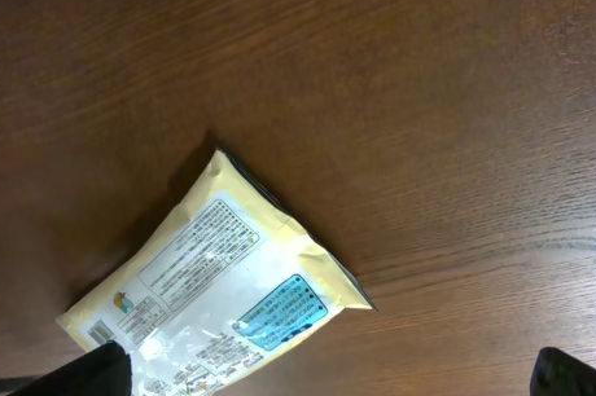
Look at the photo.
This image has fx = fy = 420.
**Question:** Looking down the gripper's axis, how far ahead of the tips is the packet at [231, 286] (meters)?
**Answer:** 0.152 meters

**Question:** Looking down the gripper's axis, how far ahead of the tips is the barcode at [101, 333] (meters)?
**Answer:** 0.167 meters

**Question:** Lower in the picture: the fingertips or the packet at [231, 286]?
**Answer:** the fingertips

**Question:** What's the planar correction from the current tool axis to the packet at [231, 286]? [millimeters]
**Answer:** left: 63 millimeters, down: 82 millimeters

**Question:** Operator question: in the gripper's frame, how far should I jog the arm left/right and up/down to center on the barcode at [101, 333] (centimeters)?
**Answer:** left: 16.6 centimeters, down: 13.4 centimeters

